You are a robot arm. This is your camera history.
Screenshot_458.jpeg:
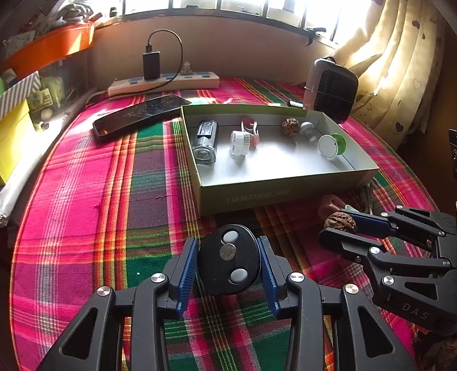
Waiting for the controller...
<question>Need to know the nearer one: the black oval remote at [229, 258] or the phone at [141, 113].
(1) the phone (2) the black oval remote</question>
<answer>2</answer>
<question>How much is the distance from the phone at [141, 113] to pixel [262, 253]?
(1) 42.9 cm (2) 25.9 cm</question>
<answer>2</answer>
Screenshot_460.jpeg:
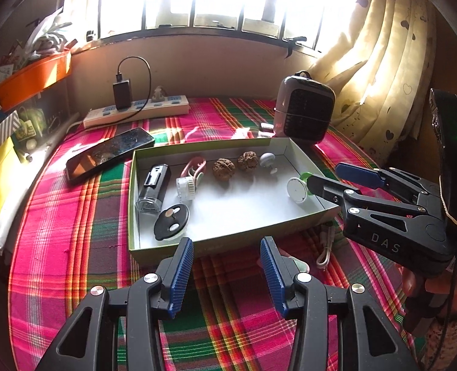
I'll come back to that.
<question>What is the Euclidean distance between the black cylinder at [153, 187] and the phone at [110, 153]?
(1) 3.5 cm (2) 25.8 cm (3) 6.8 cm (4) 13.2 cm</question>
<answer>4</answer>
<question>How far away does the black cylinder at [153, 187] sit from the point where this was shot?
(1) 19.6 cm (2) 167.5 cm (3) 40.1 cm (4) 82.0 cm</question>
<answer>1</answer>
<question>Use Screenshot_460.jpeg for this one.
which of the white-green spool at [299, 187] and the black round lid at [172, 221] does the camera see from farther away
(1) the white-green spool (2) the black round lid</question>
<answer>1</answer>
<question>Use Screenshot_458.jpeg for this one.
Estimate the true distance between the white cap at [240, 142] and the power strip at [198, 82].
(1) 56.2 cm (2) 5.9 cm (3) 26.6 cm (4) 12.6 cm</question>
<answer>3</answer>
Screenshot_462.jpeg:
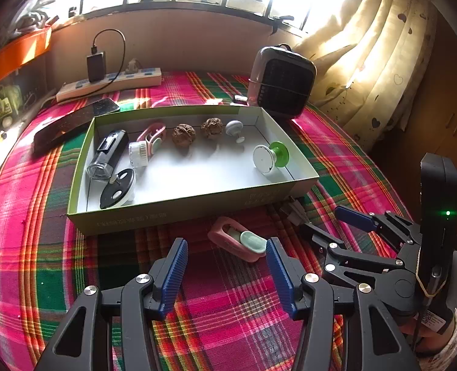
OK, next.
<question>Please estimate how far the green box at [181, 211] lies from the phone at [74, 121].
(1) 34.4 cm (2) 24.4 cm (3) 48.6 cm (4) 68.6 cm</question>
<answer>2</answer>
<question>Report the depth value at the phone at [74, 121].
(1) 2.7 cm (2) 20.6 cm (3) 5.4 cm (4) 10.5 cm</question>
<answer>2</answer>
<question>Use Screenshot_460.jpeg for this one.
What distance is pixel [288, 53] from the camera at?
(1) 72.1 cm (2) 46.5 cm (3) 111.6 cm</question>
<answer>2</answer>
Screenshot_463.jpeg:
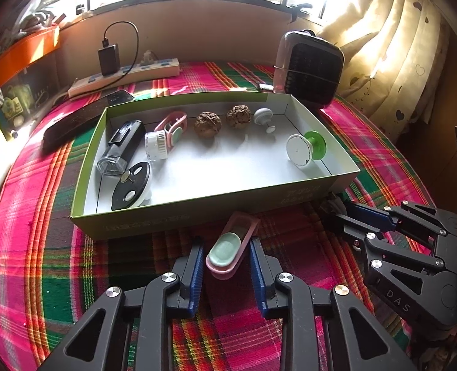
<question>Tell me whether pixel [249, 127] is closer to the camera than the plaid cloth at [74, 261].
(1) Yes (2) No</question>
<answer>2</answer>
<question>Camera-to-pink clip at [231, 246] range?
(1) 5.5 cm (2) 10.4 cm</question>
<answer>2</answer>
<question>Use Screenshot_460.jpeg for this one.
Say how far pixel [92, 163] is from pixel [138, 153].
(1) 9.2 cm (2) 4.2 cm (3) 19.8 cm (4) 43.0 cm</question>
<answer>1</answer>
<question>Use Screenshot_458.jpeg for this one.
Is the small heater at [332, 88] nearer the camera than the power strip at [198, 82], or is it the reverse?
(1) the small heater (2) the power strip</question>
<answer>1</answer>
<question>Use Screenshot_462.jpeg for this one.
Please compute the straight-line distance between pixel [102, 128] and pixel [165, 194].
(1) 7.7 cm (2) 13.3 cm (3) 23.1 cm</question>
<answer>2</answer>
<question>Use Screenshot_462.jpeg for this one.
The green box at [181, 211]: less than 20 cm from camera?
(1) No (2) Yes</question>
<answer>2</answer>
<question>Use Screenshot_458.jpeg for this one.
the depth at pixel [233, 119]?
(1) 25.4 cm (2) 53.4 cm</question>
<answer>1</answer>
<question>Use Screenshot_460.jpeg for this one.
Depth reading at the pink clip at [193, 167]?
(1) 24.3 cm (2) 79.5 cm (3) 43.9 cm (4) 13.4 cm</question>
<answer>1</answer>
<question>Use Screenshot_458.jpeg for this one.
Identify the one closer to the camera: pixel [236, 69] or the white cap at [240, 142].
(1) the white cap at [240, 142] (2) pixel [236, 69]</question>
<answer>1</answer>
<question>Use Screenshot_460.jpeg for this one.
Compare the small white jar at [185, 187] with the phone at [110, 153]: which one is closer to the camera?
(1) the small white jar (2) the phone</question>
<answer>1</answer>
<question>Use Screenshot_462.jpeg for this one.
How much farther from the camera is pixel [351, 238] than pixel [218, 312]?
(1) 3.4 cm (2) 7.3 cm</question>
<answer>2</answer>
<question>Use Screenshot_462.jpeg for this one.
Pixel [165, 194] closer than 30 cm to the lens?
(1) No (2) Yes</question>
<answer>2</answer>
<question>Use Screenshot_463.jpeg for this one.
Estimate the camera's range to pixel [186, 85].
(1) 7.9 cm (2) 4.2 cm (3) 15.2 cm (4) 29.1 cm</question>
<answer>4</answer>
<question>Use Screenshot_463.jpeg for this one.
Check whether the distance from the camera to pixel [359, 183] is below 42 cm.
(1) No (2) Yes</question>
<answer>2</answer>
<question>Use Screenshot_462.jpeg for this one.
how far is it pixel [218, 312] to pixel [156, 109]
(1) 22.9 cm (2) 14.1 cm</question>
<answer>1</answer>
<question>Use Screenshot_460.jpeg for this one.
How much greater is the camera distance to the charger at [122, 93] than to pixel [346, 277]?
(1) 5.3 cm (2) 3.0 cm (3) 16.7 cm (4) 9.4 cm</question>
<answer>3</answer>
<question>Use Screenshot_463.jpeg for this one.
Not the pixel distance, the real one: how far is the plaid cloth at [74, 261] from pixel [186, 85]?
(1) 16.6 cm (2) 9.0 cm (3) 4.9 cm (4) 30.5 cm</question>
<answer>4</answer>
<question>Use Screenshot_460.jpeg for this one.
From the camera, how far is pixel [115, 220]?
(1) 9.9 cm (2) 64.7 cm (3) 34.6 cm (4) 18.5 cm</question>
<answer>4</answer>
